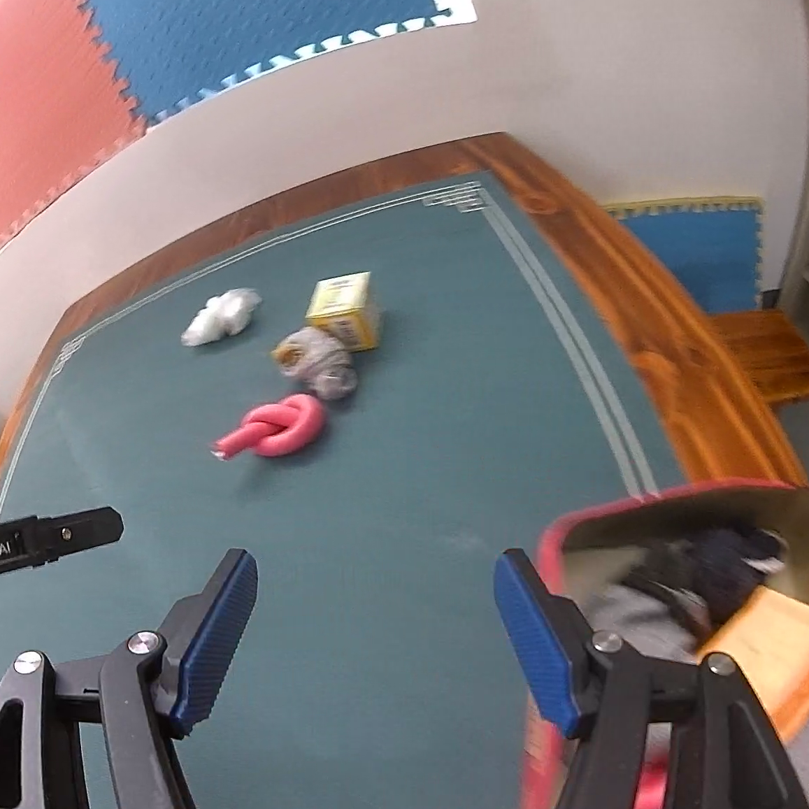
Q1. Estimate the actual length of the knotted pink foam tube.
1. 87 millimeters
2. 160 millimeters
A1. 1. 87 millimeters

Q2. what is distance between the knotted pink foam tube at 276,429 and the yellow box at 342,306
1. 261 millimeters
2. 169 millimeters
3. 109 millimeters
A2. 3. 109 millimeters

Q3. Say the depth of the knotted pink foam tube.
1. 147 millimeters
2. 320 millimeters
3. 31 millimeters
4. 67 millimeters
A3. 2. 320 millimeters

